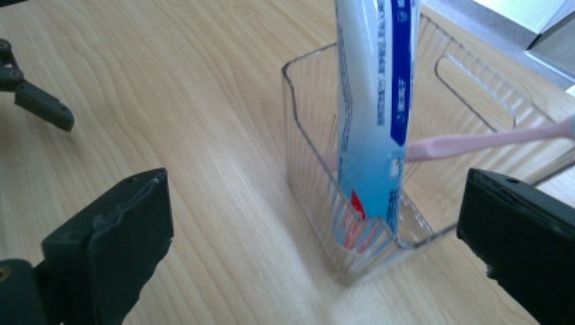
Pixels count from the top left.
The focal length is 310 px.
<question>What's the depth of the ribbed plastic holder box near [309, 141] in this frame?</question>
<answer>16.2 cm</answer>
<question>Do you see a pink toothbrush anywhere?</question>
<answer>yes</answer>
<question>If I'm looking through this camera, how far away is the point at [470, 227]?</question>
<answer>8.6 cm</answer>
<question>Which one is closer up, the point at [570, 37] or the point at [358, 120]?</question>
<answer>the point at [358, 120]</answer>
